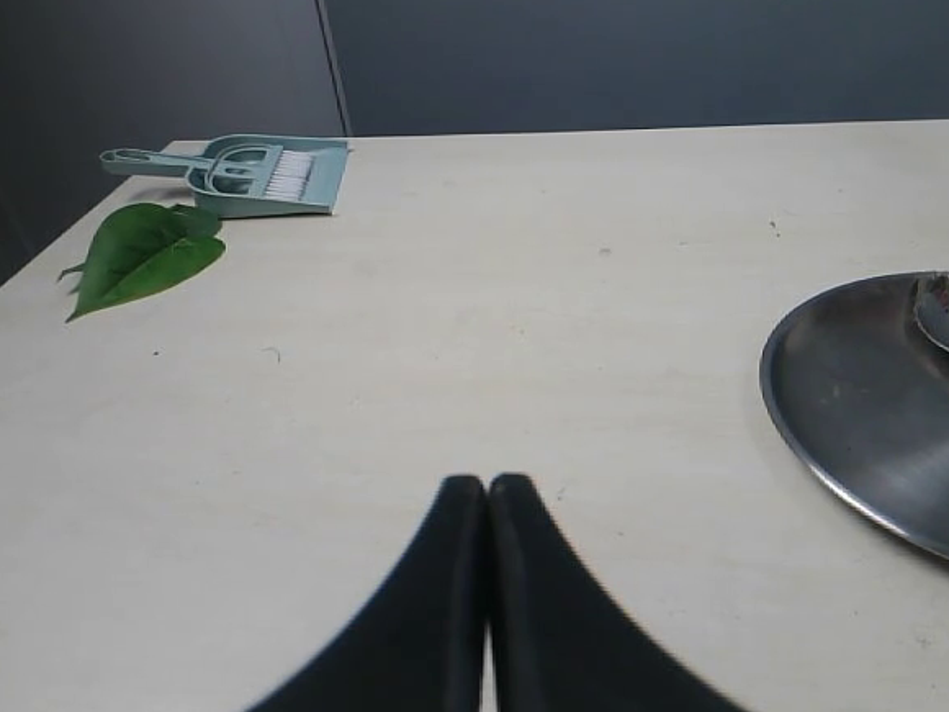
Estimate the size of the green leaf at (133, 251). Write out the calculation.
Real span ≈ 9.5 cm
Edge pixels: (82, 268), (218, 225)
Apparent span = √((218 - 82)² + (268 - 225)²) = 143 px
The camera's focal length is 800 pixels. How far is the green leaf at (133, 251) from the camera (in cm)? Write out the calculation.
Distance = focal length × real span / apparent span = 800 × 9.5 / 143 = 53.1 cm
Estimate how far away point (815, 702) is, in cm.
26.8
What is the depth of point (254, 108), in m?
1.076
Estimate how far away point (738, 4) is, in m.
0.858
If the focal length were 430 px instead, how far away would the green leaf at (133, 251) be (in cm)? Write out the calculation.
Distance = focal length × real span / apparent span = 430 × 9.5 / 143 = 28.6 cm
